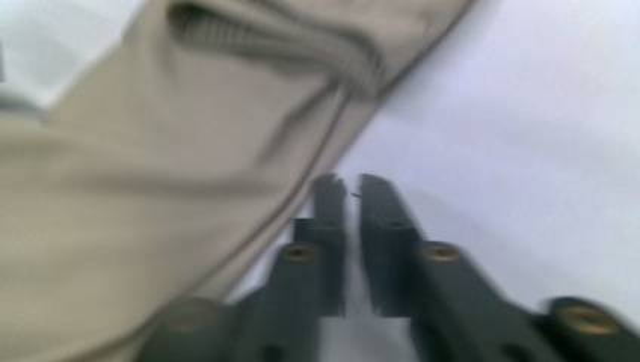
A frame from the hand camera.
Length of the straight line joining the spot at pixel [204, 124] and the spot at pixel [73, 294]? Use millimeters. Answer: 75 millimeters
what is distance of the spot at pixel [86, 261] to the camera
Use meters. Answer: 0.101 meters
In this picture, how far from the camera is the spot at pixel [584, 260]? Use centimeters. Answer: 10.5 centimeters
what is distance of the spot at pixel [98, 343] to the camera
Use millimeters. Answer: 90 millimeters
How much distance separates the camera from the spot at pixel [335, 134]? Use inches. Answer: 4.8 inches
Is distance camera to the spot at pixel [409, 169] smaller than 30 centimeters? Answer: yep
